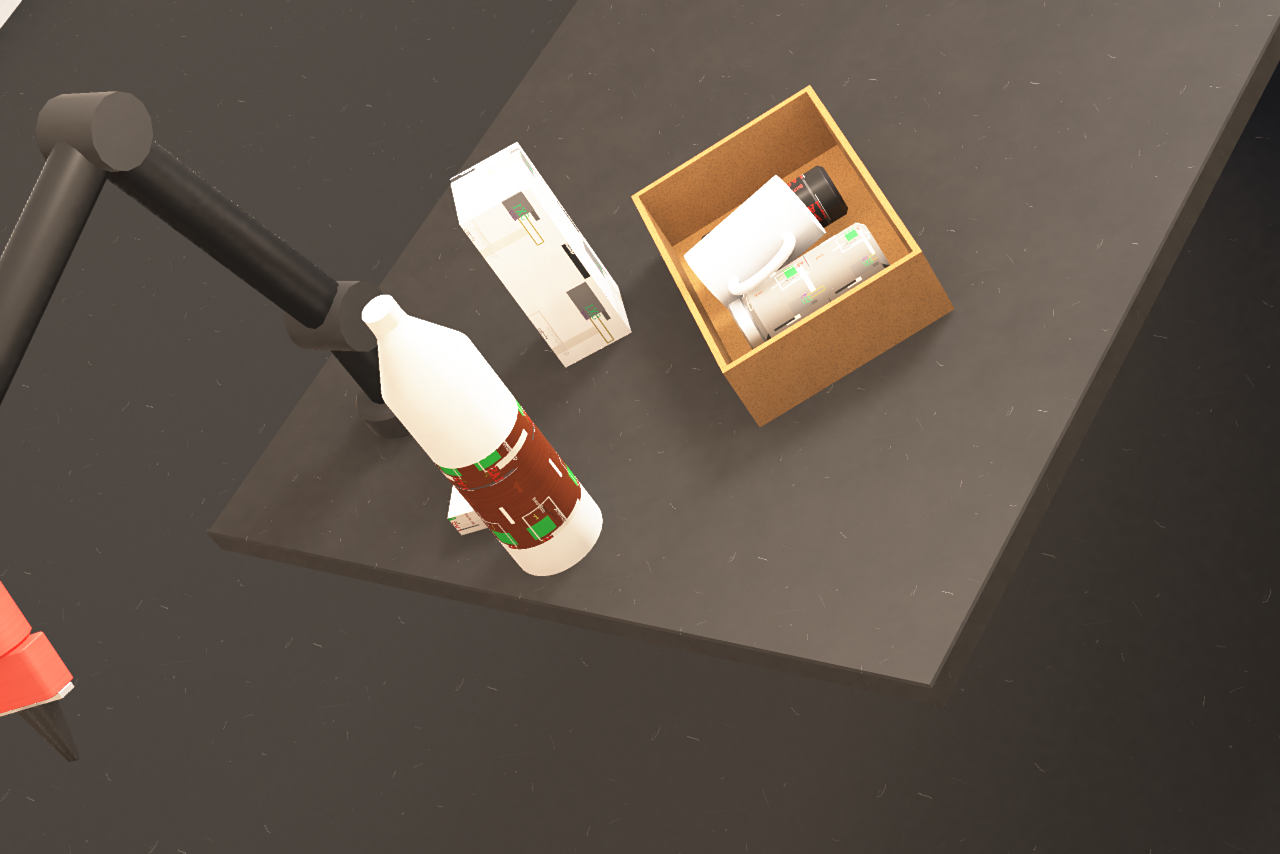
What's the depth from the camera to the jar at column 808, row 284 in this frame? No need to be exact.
approximately 7ft
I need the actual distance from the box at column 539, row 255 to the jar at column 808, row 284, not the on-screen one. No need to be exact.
approximately 1ft
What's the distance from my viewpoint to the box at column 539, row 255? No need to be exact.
approximately 8ft
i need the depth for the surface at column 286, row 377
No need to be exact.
approximately 13ft
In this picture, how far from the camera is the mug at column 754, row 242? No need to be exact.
approximately 7ft
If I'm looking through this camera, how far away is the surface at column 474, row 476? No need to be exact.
approximately 7ft
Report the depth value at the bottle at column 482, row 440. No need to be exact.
approximately 7ft
